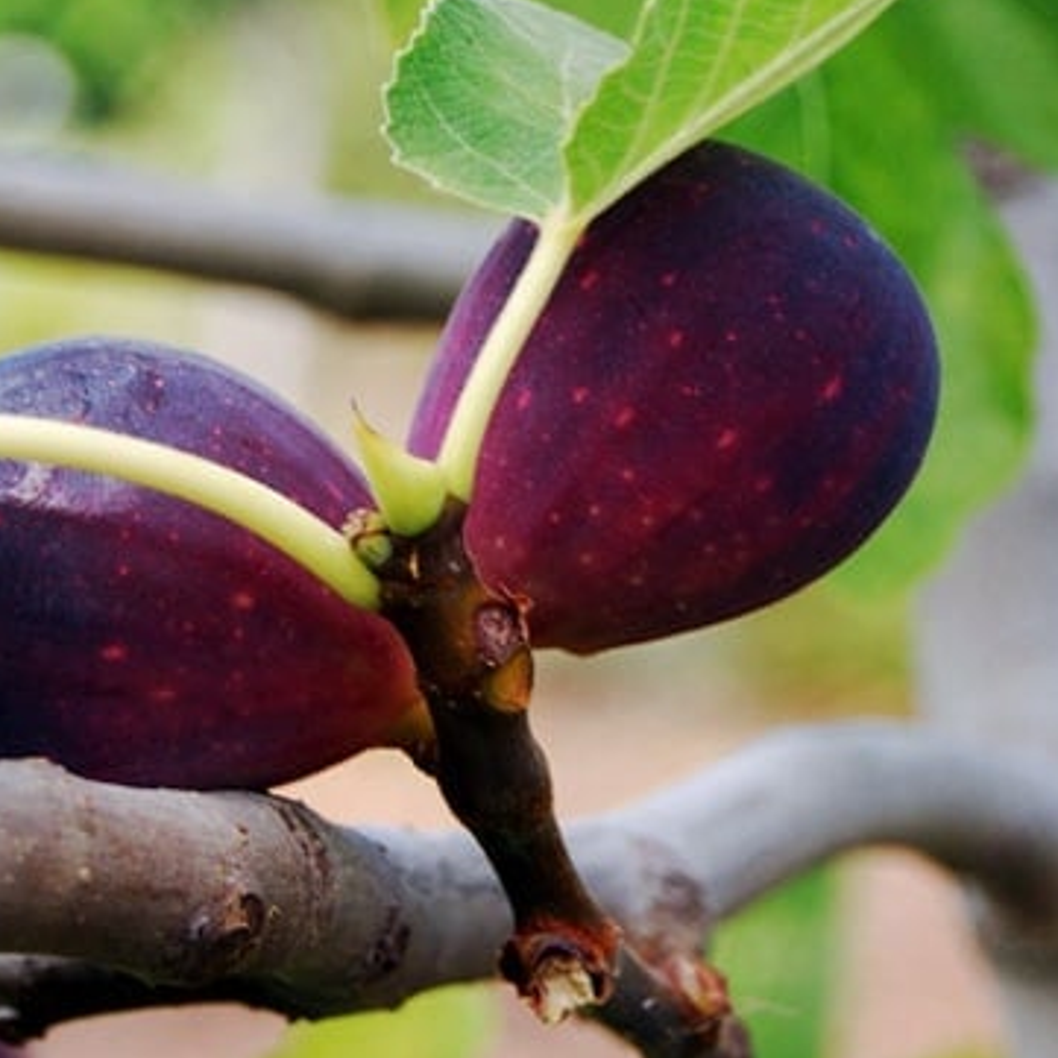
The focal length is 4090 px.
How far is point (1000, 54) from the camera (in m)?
0.491
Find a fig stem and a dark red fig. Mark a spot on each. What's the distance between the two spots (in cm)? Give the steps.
Fig stem: at (496, 763), depth ~ 32.8 cm
Dark red fig: at (98, 599), depth ~ 33.6 cm
Offset in the image plane ~ 3.5 cm
Depth offset = 33.6 - 32.8 = 0.8 cm
Straight-line distance = sqrt(offset in the image plane**2 + depth offset**2) = sqrt(3.5**2 + 0.8**2) = 3.6 cm
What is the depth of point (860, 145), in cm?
47.9
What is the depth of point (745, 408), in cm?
33.8
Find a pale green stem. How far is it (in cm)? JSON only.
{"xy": [156, 479], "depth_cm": 32.1}
